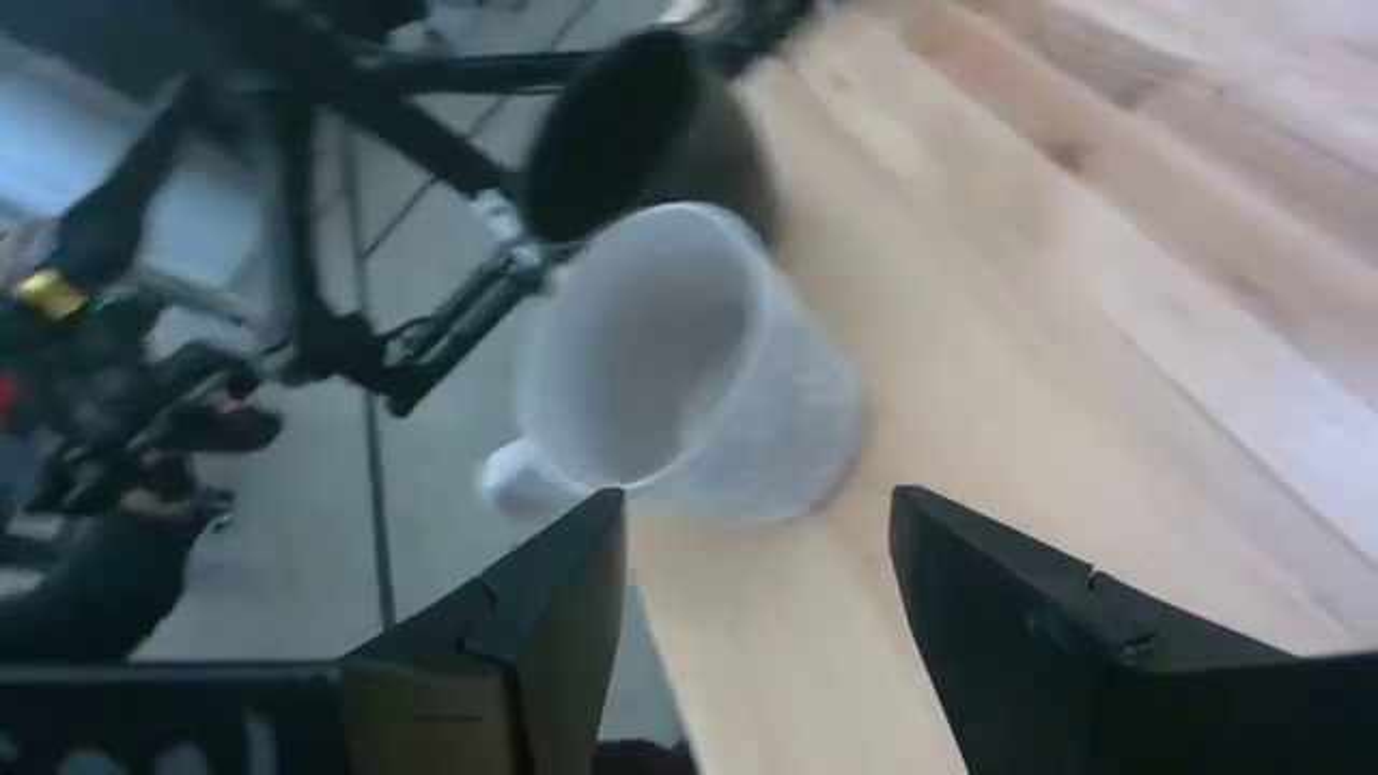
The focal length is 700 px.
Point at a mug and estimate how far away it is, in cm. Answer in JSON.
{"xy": [692, 388], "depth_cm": 30.6}
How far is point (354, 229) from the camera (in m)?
3.244
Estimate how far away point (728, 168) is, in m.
0.278
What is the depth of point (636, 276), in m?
0.270
